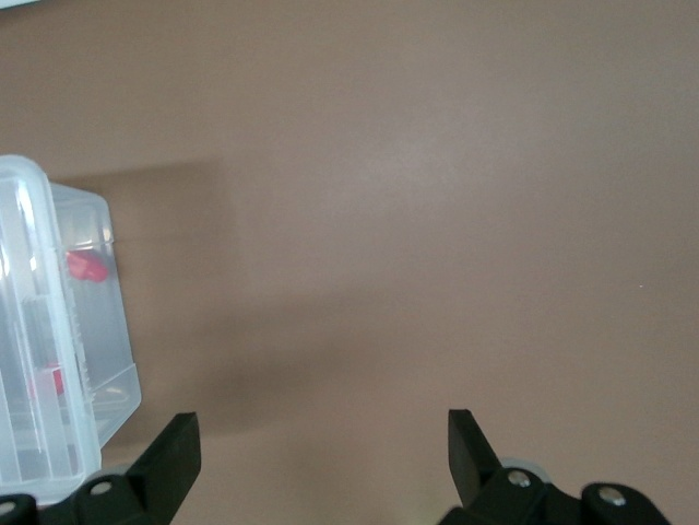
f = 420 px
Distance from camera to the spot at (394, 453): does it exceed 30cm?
yes
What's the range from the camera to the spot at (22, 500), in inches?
3.9in or so.
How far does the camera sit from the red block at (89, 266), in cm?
Around 58.9cm.
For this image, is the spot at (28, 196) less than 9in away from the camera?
no
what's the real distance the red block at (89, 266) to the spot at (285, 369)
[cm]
About 31.5cm.
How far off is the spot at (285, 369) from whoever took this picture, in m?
Close to 0.644m.
